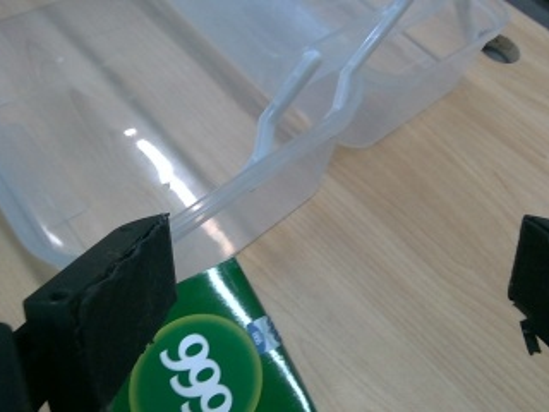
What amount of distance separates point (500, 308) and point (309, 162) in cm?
18.1

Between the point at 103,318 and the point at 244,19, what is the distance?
0.379m

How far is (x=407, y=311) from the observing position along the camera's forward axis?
0.255 meters

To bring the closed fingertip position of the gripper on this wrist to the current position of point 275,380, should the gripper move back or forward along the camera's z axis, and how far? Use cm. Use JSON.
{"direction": "forward", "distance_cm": 4.9}

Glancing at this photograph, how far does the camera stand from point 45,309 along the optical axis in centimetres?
6.0

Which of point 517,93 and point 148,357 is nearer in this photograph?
point 148,357

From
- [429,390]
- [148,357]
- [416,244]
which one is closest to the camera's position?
[148,357]

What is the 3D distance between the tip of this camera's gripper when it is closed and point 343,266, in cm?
16.5

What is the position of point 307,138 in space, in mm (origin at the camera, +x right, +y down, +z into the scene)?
(18, -36, 199)

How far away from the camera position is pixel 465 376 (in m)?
0.237

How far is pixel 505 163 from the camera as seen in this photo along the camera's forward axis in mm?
323

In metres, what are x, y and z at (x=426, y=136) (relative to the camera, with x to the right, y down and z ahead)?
(0.140, -0.064, 0.330)

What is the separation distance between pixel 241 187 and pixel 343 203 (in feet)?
0.425

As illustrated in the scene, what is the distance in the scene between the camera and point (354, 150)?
1.041ft

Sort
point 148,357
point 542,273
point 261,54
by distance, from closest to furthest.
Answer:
point 542,273 < point 148,357 < point 261,54

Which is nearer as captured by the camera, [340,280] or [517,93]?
[340,280]

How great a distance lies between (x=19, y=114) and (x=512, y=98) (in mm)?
450

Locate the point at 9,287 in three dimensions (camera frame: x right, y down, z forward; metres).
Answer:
(-0.165, 0.051, 0.248)

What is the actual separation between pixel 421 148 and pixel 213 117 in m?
0.184

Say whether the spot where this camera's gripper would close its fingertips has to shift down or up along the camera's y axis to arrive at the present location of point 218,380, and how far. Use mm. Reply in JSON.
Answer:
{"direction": "down", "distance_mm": 67}

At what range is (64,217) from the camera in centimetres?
27.2

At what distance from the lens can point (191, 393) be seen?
157 millimetres

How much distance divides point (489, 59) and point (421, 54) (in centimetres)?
8.1

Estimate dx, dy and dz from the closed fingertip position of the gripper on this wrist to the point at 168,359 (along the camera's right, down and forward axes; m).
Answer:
(-0.063, 0.059, 0.052)

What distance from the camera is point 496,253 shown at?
11.05 inches

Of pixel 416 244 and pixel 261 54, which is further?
pixel 261 54

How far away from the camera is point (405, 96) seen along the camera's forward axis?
292 millimetres
